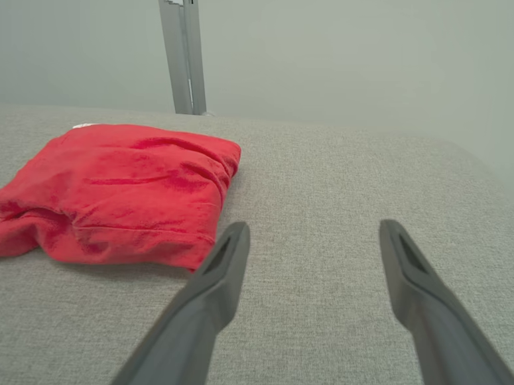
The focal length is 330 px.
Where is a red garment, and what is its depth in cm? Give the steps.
Position in the image: (115, 197)
Edge pixels: (2, 188), (224, 200)
Size in pixels = sqrt((224 - 2)^2 + (200 - 188)^2) = 222 px
Physical size: about 15.6 cm
Depth = focal length * physical size / size in pixels = 330 * 15.6 / 222 = 23.2 cm
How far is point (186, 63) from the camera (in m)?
0.65
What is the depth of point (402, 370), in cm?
19.7
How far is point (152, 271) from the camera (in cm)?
23.0
